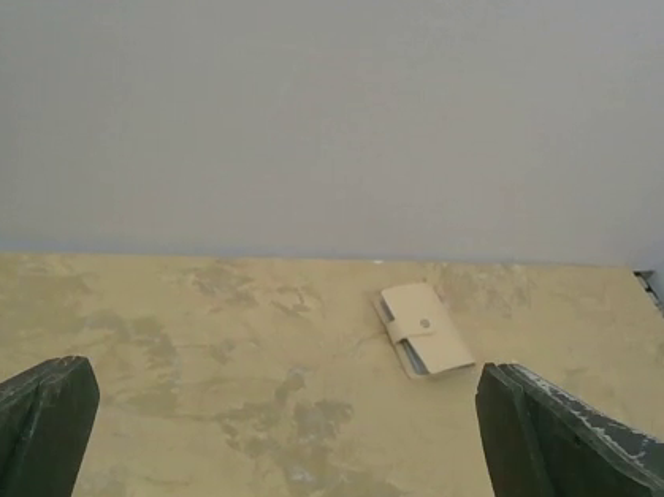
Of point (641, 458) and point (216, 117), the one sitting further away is point (216, 117).
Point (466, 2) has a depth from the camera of 55.0 cm.
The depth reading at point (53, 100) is 51.3 cm.
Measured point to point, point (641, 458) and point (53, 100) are 51.2 cm apart.
